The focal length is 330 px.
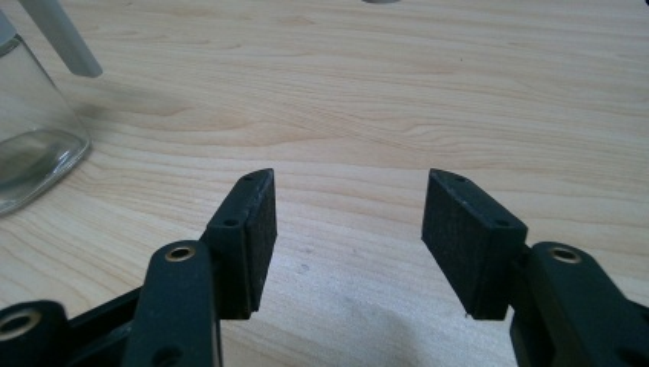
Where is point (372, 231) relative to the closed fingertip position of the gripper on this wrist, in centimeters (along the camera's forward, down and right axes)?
(4.0, 1.6, 1.3)

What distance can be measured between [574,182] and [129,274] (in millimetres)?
216

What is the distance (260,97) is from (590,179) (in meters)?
0.199

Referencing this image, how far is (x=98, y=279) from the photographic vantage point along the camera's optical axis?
140 millimetres

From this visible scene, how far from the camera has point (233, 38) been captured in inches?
11.83

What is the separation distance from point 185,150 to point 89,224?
0.204 feet

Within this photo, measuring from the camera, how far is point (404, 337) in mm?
121

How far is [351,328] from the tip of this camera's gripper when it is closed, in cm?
4.9

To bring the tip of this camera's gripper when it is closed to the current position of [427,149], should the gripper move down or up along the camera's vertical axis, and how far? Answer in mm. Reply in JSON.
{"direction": "up", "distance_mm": 26}

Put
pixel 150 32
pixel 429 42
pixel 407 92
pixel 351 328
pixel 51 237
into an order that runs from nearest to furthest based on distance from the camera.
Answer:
1. pixel 351 328
2. pixel 51 237
3. pixel 407 92
4. pixel 429 42
5. pixel 150 32

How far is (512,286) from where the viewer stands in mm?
72

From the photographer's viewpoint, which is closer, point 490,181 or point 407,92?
point 490,181

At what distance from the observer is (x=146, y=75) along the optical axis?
260 mm

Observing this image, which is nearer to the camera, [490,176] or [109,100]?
[490,176]

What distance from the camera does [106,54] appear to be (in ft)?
0.957

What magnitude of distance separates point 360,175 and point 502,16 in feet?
0.832

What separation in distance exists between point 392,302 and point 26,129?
201 mm

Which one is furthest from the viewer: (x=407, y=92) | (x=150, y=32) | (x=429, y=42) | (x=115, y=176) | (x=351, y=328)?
(x=150, y=32)

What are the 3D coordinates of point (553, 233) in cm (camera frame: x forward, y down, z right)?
(14.9, 2.3, 10.3)

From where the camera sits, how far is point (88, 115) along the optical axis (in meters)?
0.227

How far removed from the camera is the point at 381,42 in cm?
28.3

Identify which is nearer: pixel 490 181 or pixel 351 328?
pixel 351 328

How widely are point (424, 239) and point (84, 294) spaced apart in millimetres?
136

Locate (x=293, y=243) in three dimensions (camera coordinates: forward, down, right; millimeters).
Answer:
(149, 27, -14)

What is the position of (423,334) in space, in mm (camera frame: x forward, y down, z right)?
(121, 55, 36)

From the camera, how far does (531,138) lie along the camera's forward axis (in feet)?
0.629

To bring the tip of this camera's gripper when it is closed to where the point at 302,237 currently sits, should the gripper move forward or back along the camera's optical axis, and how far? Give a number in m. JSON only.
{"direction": "forward", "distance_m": 0.039}
